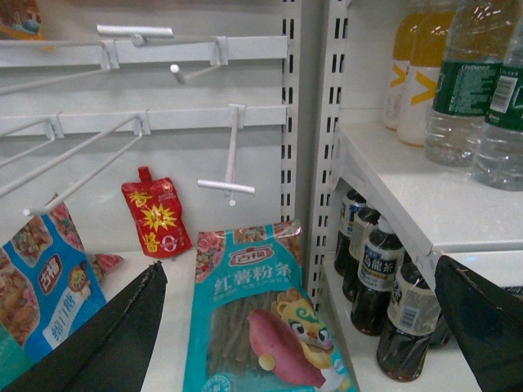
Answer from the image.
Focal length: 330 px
Q1. With respect to the gripper, is the teal noodle packet at (261, 327) located on the left or on the right?
A1. Left.

Q2. remaining TCP advance to the teal noodle packet at (261, 327)? Round it. Say it as you would aloud.
A2. Twenty centimetres.

Q3. The teal noodle packet at (261, 327): how far above or below the gripper axis, as the wrist camera sees it? Round it. Say it as you would aloud.
A3. Twenty-eight centimetres down.

